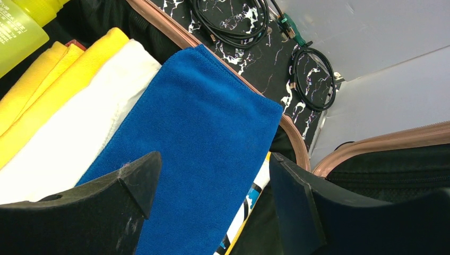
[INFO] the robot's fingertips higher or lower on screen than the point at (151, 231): Higher.
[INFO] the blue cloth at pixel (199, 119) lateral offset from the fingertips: 1.9 centimeters left.
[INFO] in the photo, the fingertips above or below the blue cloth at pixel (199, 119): Below.
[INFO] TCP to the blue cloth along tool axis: 8.3 centimeters.
